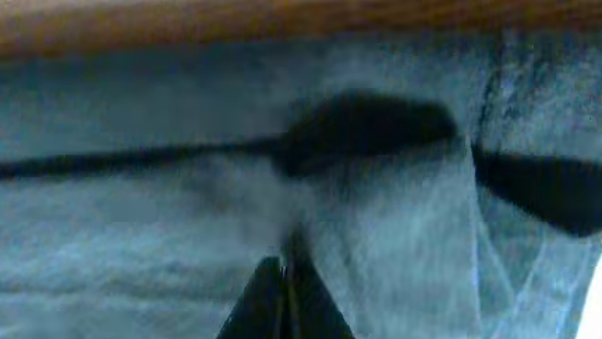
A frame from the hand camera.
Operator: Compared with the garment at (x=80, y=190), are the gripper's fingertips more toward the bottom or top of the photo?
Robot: bottom
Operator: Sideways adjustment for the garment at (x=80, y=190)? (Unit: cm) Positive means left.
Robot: +5.1
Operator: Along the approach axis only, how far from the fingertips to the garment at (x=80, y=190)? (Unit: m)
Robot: 0.022
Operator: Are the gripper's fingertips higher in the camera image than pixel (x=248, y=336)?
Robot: yes
